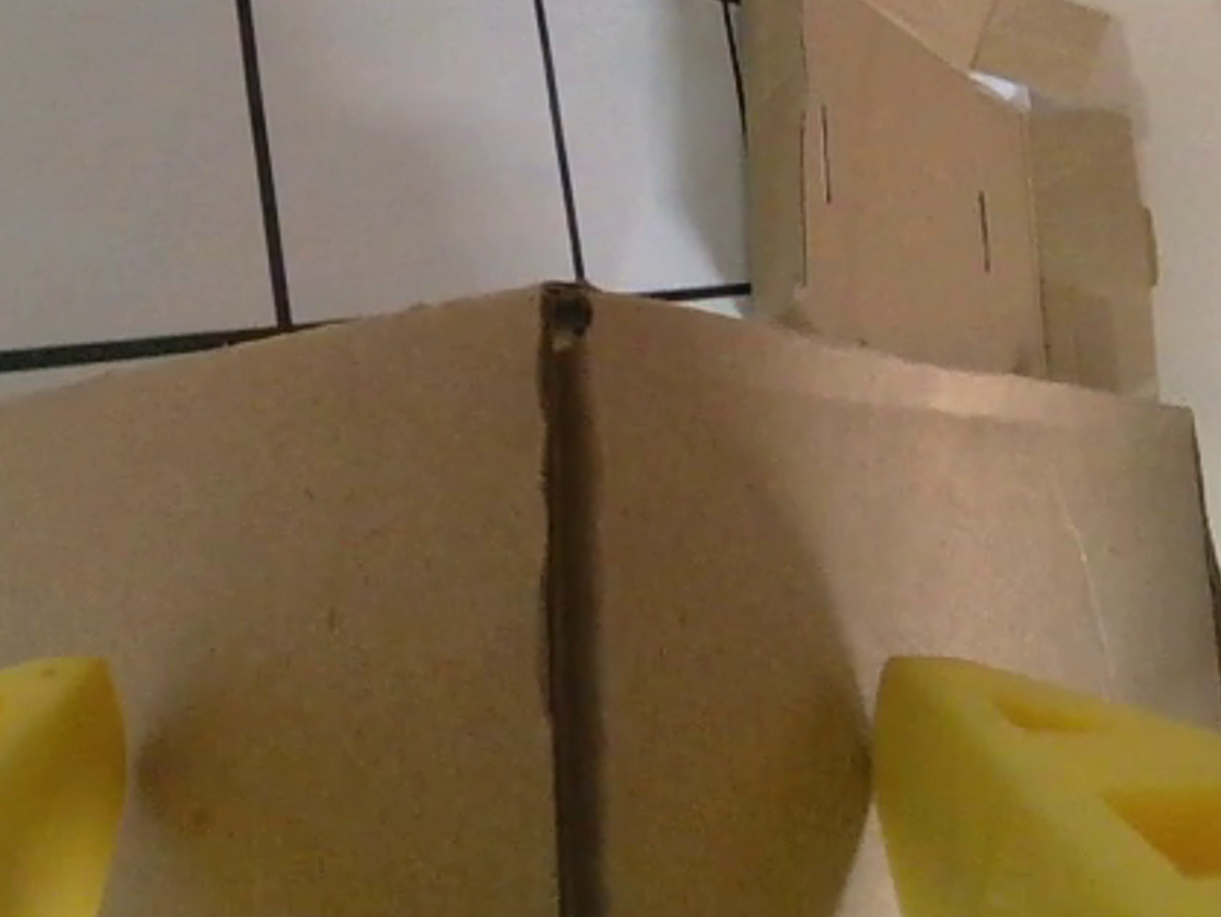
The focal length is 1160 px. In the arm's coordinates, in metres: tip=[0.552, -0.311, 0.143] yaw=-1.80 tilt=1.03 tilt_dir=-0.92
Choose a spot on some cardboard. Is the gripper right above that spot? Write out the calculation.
Cardboard: pixel (489, 603)
Spot straight below the gripper: (491, 710)
Error right in the image ≈ -0.016 m
Error up in the image ≈ 0.009 m
Image right, in the arm's axes = (cos(yaw), sin(yaw)) = (cos(-1.80), sin(-1.80)) = (-0.227, -0.974)
Image up, in the arm's axes = (-sin(yaw), cos(yaw)) = (0.974, -0.227)
Move = error right * image right + error up * image up = -0.016 * (-0.227, -0.974) + 0.009 * (0.974, -0.227) = (0.012, 0.014) m
Goal = tip + move = (0.552, -0.311) + (0.012, 0.014) = (0.564, -0.297) m
Length of the move = sqrt(0.012^2 + 0.014^2) = 0.018 m
Lined up (within 0.02 m)? 0.018 < 0.02, so yes
